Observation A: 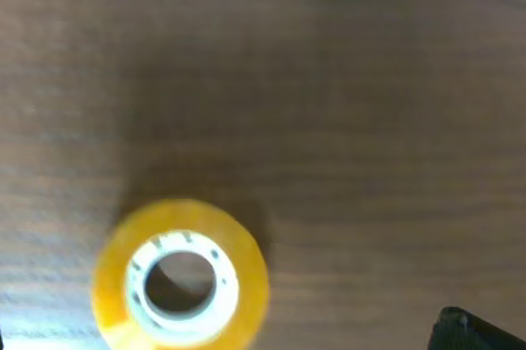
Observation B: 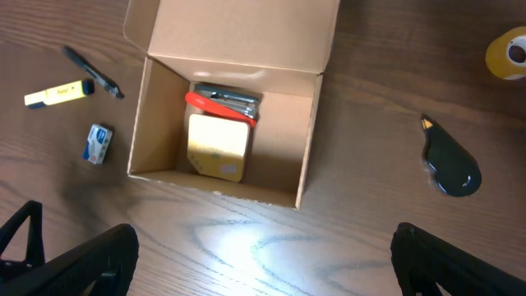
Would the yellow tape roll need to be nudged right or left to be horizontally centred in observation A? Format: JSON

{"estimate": "right"}

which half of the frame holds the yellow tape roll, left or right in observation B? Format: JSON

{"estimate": "right"}

